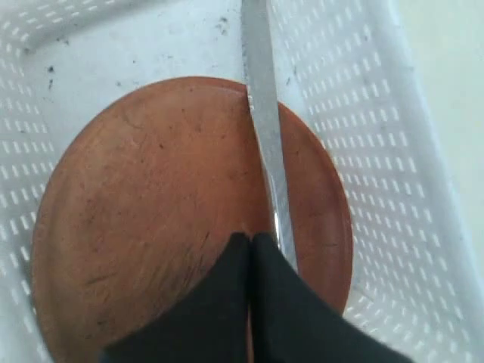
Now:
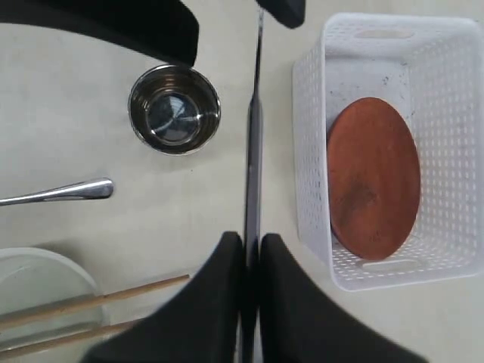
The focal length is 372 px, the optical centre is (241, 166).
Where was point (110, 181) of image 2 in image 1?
out of view
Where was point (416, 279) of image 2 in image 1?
out of view
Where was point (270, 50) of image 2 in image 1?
out of view
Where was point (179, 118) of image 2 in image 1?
out of view
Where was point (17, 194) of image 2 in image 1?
out of view
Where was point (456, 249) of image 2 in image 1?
[430, 336]
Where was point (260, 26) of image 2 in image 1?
out of view
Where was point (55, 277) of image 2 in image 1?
out of view
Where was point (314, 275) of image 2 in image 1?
out of view
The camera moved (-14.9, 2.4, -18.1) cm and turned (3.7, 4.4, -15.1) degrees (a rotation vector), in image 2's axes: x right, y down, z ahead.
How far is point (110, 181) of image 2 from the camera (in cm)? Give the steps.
Match in image 1: out of view, so can't triangulate
Depth by eye ≈ 33.6 cm
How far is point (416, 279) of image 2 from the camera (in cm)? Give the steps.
Match in image 1: out of view, so can't triangulate
Depth by eye ≈ 30.9 cm
